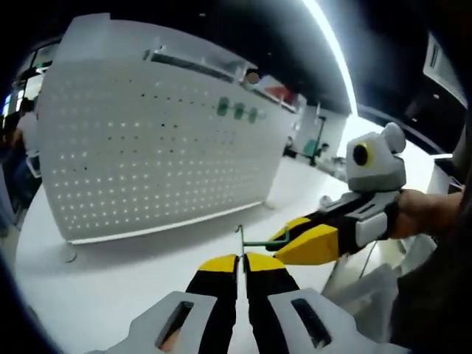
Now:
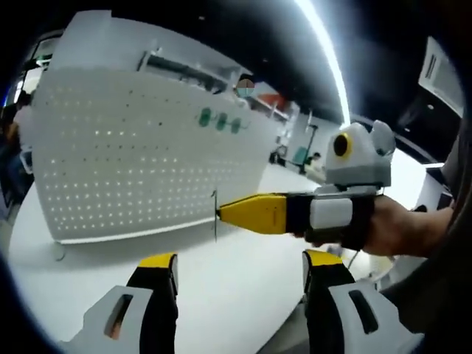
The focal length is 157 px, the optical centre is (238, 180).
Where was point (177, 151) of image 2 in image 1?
[195, 142]
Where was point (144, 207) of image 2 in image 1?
[162, 202]
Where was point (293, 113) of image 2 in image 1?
[301, 106]
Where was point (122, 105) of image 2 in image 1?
[137, 95]
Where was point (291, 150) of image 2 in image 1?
[300, 142]
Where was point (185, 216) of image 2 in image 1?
[203, 209]
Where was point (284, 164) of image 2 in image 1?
[294, 156]
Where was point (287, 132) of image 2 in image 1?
[295, 124]
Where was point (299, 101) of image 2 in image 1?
[305, 93]
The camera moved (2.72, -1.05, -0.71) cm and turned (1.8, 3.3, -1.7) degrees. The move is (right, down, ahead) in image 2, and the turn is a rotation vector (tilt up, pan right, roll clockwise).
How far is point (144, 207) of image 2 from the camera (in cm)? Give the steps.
Match in image 1: (162, 202)
Lens distortion: too large to triangulate
Depth by eye ≈ 32.3 cm
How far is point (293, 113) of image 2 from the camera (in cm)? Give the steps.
Match in image 1: (301, 106)
Lens distortion: too large to triangulate
Depth by eye ≈ 459.3 cm
